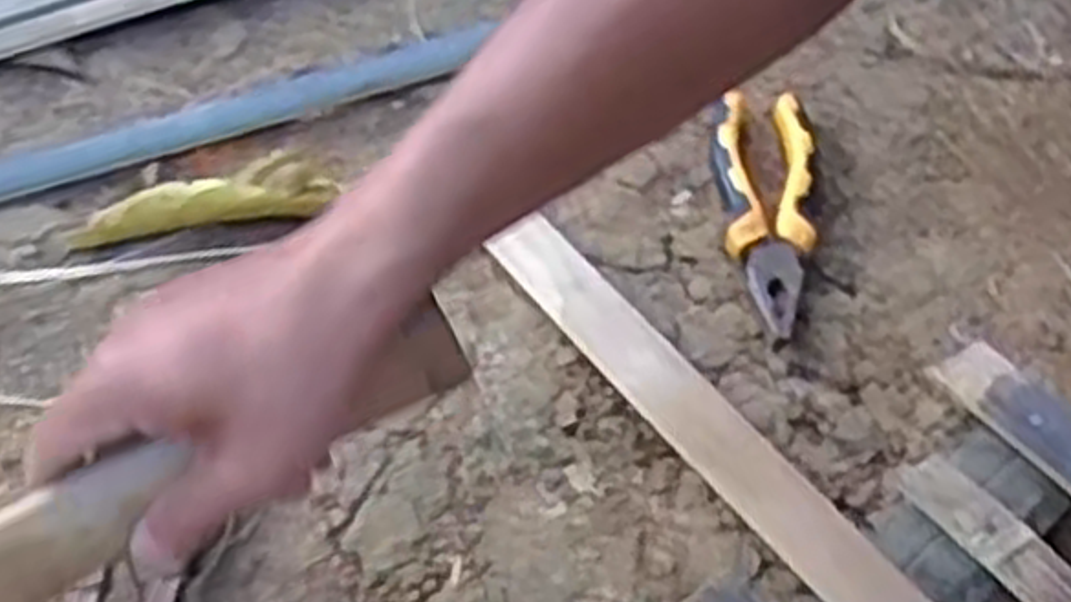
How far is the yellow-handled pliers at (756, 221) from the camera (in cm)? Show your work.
Edge pixels: (776, 97), (784, 344)
Physical size across the view ≈ 11.8 cm
Apparent size = √((784 − 776)² + (344 − 97)²) = 247 px
Focal length ≈ 1320 px
Distance = focal length × physical size ÷ apparent size = 1320 × 11.8 ÷ 247 = 63.1 cm
